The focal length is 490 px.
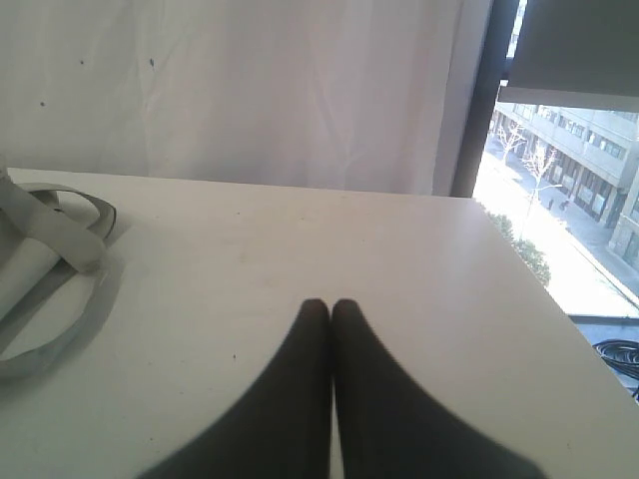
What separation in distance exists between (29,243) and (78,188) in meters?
0.248

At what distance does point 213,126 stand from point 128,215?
0.667 ft

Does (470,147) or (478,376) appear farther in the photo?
(470,147)

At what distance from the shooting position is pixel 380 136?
2.546 feet

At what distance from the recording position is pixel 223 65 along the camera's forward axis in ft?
2.317

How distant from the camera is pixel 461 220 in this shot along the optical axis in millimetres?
714

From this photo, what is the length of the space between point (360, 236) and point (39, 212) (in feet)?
1.178

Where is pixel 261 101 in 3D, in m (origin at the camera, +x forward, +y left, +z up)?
(0.736, 0.086, 0.171)

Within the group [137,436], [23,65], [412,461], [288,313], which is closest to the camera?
[412,461]

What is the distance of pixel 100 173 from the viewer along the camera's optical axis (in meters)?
0.774

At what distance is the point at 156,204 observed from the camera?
658mm

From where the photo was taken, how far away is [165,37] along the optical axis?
68.4cm

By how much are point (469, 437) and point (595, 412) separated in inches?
15.90

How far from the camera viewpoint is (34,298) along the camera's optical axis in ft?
1.472

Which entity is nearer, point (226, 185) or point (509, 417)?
point (509, 417)

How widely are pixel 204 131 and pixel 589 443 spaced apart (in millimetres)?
614

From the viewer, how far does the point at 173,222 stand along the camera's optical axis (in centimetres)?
61.5

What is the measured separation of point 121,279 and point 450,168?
57.3 centimetres

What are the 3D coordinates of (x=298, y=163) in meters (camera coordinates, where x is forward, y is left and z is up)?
(0.786, 0.033, 0.084)

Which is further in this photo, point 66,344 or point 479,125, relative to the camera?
point 479,125

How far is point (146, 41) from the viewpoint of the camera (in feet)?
2.255

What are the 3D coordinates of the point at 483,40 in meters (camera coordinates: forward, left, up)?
(0.767, -0.256, 0.271)

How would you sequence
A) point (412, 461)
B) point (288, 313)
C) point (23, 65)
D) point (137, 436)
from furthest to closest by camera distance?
point (23, 65) > point (288, 313) > point (137, 436) > point (412, 461)
